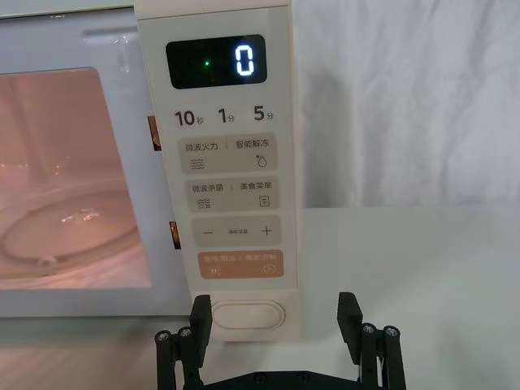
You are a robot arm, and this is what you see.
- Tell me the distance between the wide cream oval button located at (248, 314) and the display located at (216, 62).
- Approximately 17.6 centimeters.
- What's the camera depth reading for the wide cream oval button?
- 24.0 centimeters or so.
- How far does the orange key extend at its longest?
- Looks like 5.8 centimeters.
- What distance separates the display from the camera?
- The depth is 16.9 centimeters.
